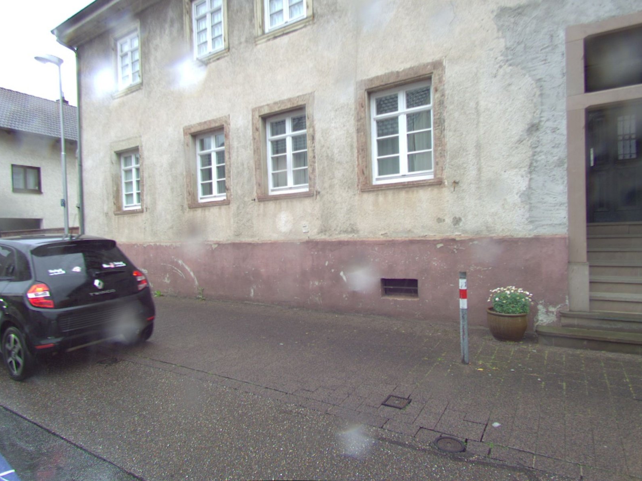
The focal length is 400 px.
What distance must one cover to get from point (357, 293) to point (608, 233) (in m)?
3.62

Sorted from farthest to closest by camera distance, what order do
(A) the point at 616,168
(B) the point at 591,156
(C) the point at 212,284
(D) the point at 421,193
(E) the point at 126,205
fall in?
(E) the point at 126,205 → (C) the point at 212,284 → (A) the point at 616,168 → (D) the point at 421,193 → (B) the point at 591,156

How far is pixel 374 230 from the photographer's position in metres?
6.32

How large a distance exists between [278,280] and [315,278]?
813mm

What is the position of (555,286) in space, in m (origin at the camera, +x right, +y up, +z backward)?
(2.83, -0.54, -5.09)

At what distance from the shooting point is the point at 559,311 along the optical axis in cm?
510

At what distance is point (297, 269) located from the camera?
700 cm

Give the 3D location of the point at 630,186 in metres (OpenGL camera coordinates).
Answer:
(4.55, 0.78, -6.29)

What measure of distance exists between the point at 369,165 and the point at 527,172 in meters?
2.18

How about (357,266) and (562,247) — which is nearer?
(562,247)

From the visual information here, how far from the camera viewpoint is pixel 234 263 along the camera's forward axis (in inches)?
305

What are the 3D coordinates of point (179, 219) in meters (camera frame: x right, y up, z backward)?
(-3.14, 0.44, -8.66)

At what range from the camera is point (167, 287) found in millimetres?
4831

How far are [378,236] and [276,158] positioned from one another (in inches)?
113

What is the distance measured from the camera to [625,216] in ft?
20.8

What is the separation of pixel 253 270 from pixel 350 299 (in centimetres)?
208

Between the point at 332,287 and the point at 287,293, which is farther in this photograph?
the point at 287,293

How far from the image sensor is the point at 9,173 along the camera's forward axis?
59.0ft

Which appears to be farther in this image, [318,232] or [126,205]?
[126,205]

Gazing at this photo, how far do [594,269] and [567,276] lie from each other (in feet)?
0.94

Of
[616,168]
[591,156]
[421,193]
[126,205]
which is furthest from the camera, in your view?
[126,205]

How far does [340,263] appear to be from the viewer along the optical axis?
6.56 meters

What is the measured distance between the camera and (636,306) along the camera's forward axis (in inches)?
195
